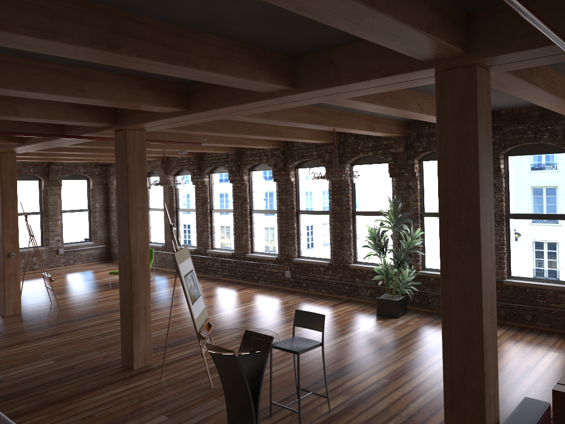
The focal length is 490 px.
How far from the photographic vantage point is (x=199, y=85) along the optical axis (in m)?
5.03

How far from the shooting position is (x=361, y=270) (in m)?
9.56

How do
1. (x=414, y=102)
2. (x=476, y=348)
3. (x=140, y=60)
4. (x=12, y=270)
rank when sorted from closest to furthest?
(x=140, y=60), (x=476, y=348), (x=414, y=102), (x=12, y=270)

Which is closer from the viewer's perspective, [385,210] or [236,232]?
[385,210]

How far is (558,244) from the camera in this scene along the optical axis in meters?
7.42

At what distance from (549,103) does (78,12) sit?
490cm

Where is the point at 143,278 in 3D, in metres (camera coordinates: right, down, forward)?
(-1.81, 1.16, 6.36)

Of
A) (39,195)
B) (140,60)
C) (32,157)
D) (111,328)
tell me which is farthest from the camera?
(39,195)

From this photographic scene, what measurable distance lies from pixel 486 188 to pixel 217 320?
611 cm

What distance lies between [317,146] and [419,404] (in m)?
6.00

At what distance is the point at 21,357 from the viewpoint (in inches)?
271

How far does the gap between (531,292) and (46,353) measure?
727 centimetres

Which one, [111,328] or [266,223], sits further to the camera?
[266,223]

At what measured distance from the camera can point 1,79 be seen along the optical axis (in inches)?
149

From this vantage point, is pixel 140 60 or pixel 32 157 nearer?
pixel 140 60

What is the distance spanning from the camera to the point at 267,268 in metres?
11.2

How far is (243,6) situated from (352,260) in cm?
750

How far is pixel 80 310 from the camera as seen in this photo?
9.47 metres

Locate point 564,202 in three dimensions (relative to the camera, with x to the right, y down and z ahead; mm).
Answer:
(4251, 195, 7377)

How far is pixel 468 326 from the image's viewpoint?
3.37m

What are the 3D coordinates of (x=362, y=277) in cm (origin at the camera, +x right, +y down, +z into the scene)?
(156, 172, 955)

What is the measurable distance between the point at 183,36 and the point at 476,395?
3.15 m

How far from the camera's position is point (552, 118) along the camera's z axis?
285 inches
